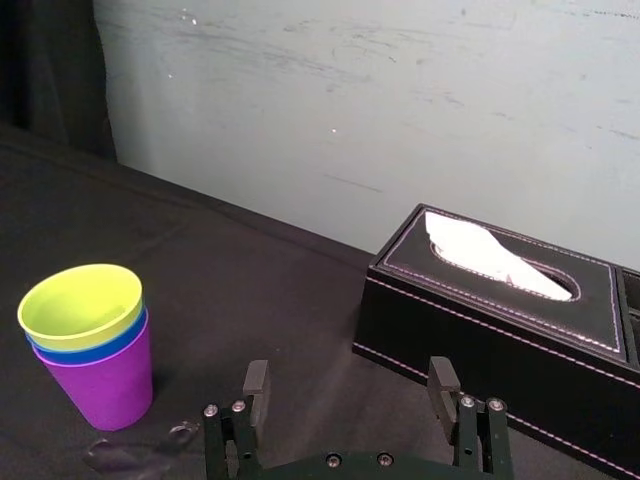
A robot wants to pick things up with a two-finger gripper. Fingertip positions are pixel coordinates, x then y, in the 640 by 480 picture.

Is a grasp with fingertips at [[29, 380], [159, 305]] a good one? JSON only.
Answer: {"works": true}

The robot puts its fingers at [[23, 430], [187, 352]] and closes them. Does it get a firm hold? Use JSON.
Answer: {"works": false, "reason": "slips"}

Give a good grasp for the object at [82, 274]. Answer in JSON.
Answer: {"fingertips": [[12, 360], [162, 306]]}

